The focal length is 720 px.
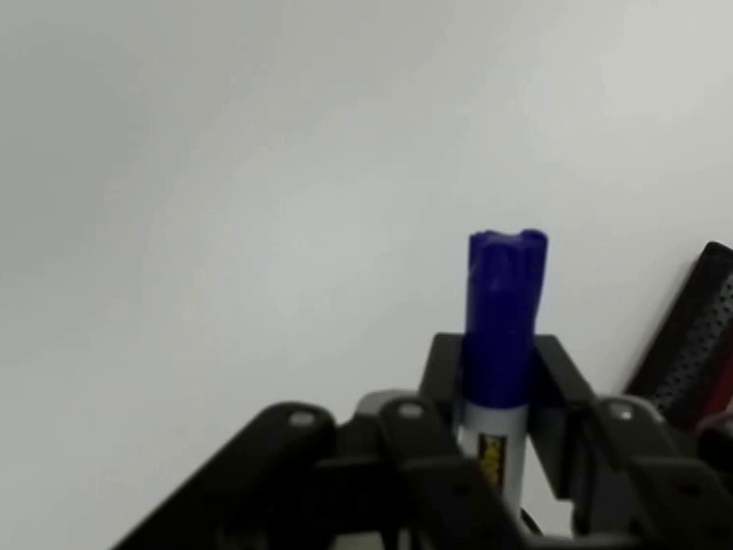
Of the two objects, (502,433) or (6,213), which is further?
(6,213)

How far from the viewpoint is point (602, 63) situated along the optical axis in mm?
383

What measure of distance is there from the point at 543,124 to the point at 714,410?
0.161 meters

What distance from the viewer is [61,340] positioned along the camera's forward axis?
31.5 cm

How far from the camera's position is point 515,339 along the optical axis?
0.504 ft

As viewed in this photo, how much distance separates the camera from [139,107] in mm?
343

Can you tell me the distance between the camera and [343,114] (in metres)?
0.356

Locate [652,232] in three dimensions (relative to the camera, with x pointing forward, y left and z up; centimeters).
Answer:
(36.5, -14.5, 2.2)

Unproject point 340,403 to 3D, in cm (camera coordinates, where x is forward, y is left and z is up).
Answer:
(32.5, 1.2, -5.9)

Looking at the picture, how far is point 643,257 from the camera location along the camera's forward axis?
361 mm

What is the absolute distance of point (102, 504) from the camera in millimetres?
303

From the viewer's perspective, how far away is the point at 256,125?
0.349m

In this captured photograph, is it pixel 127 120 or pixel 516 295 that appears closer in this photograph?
pixel 516 295

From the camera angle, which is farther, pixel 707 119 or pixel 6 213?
pixel 707 119

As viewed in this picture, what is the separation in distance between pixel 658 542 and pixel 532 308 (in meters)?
0.070

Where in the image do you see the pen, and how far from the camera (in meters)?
(503, 320), 0.152 meters

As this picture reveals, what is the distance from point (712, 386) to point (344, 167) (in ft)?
0.654

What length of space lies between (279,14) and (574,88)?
0.512ft
